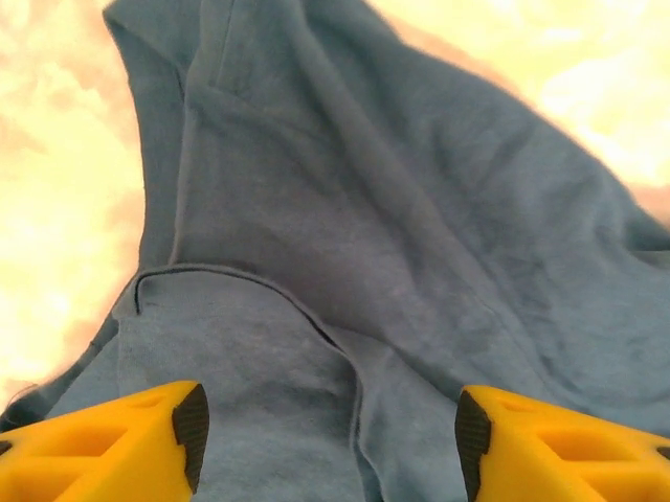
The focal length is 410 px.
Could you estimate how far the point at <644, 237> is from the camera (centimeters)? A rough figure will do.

~15cm

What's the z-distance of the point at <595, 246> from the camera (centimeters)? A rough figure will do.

~15cm

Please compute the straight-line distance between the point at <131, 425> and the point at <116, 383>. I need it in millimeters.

~81mm

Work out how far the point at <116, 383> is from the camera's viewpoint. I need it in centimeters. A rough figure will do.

~14cm

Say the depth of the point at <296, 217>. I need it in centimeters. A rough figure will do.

~16cm

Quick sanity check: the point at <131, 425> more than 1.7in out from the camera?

Yes

